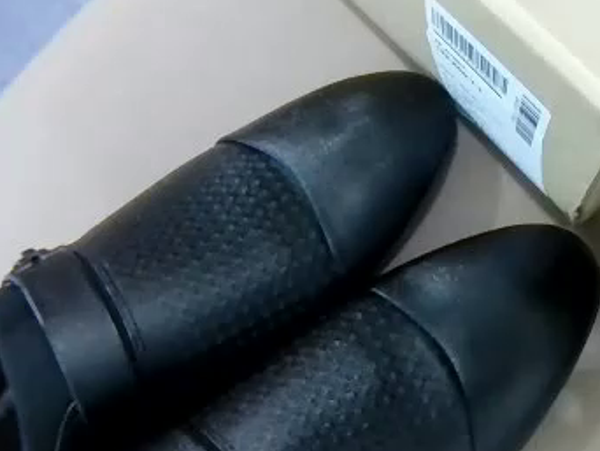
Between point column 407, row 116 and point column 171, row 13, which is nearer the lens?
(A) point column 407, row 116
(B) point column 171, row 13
A
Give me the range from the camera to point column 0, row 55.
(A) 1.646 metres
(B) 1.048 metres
A
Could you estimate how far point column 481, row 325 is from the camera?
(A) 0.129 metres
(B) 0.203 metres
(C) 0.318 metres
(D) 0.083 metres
B
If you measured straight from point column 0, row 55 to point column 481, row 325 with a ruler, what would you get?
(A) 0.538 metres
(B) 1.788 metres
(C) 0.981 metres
B
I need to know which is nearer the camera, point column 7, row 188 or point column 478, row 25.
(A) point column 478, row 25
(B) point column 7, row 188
A
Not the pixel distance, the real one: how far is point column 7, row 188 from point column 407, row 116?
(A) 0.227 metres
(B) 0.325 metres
A
